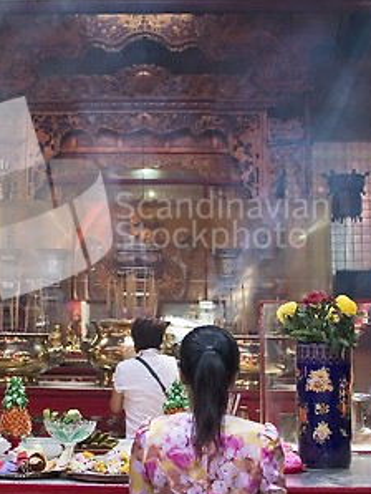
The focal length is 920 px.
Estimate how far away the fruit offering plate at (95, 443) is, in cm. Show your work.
Opposite edges: (76, 451), (118, 439)
Actual span ≈ 14.0 cm
Span in pixels = √((118 - 76)² + (451 - 439)²) = 44 px
Depth = focal length × actual span / span in pixels = 920 × 14.0 / 44 = 292.7 cm
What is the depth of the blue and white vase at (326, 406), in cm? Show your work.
Opposite edges: (323, 344), (323, 469)
Actual span ≈ 37.0 cm
Span in pixels = 469 - 344 = 125 px
Depth = focal length × actual span / span in pixels = 920 × 37.0 / 125 = 272.3 cm
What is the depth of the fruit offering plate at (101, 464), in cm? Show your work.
Opposite edges: (68, 465), (129, 467)
Actual span ≈ 16.4 cm
Span in pixels = √((129 - 68)² + (467 - 465)²) = 61 px
Depth = focal length × actual span / span in pixels = 920 × 16.4 / 61 = 247.3 cm
